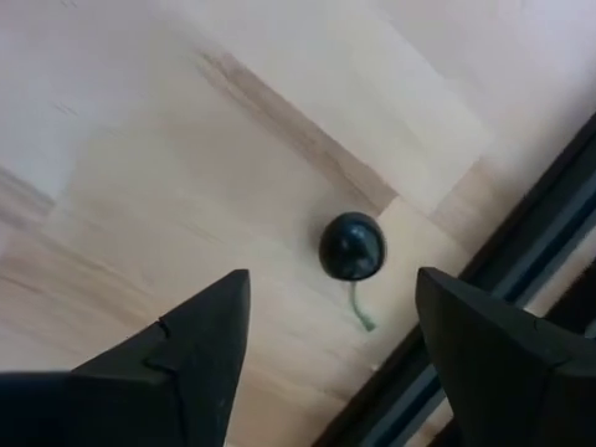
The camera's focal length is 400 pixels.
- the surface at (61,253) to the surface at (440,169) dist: 0.146 m.
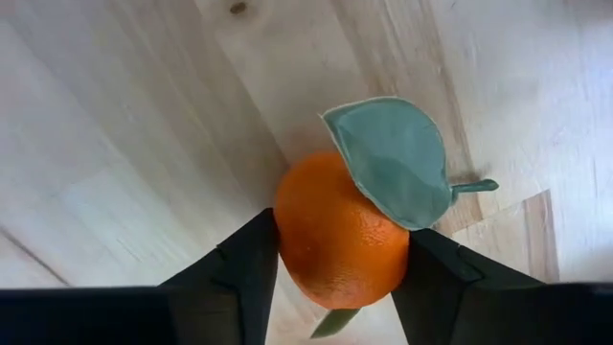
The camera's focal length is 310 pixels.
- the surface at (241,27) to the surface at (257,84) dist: 0.016 m.
